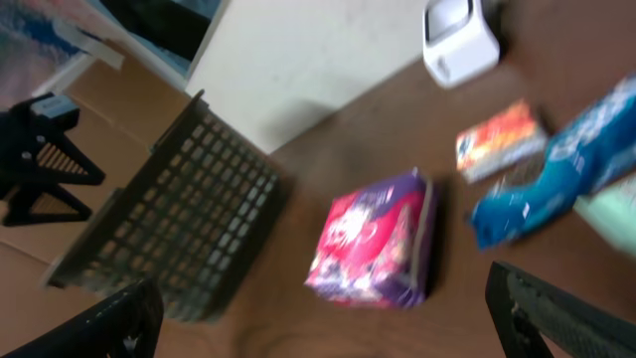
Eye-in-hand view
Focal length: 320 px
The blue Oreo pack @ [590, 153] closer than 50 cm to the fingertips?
yes

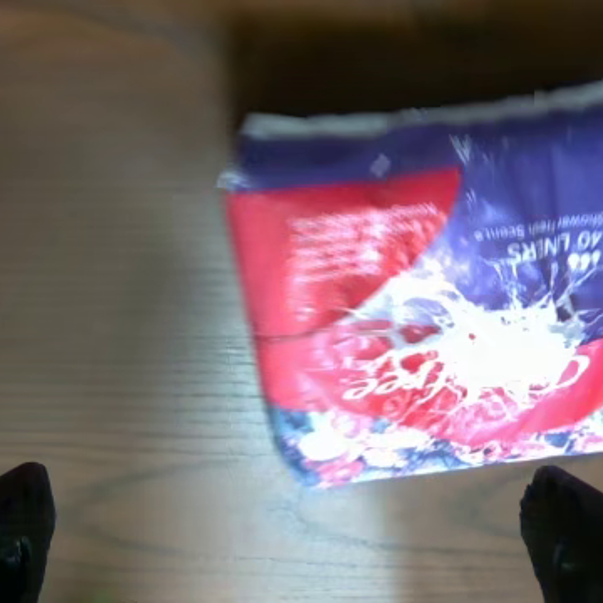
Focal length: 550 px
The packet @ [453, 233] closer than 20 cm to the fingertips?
yes

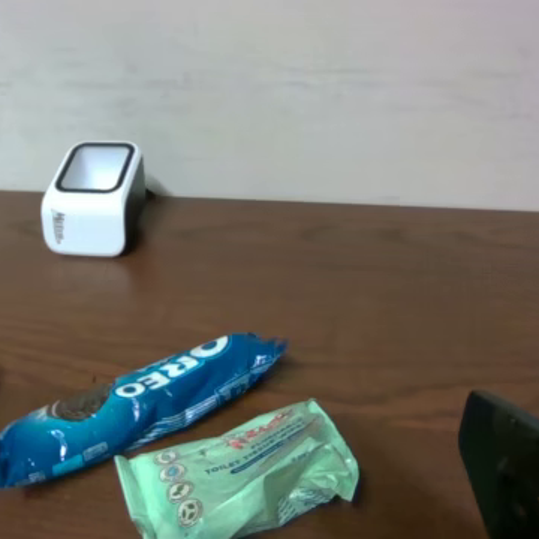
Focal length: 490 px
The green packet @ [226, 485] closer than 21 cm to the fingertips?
yes

